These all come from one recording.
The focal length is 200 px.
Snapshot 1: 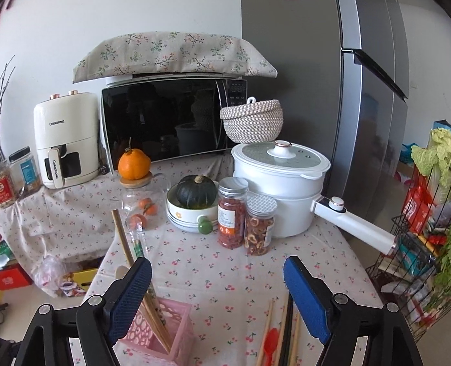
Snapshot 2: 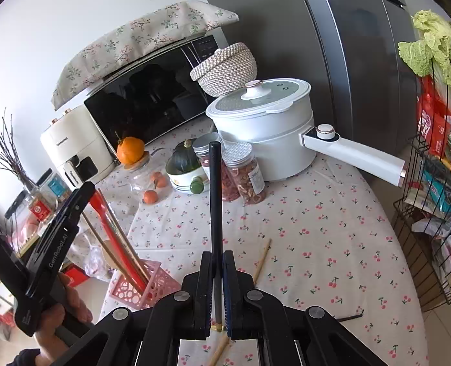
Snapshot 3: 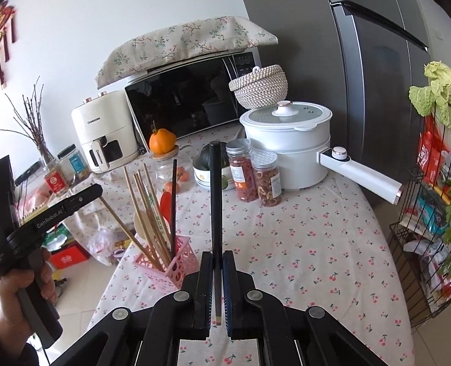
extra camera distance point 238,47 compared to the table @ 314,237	7.4 inches.
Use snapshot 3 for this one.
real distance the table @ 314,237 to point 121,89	31.6 inches.
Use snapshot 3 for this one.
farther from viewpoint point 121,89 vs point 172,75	Point 121,89.
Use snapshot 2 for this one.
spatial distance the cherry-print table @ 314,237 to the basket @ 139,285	11.5 inches.
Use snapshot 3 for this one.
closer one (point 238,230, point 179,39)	Point 238,230.
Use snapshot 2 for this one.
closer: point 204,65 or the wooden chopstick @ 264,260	The wooden chopstick @ 264,260.
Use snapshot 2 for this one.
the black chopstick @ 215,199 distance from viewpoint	4.2 inches.
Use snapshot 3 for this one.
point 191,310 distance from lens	2.6 inches.
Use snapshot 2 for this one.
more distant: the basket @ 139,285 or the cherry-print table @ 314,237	The cherry-print table.
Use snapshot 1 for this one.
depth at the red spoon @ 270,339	8.7 inches.
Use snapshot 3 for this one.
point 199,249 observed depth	15.6 inches.
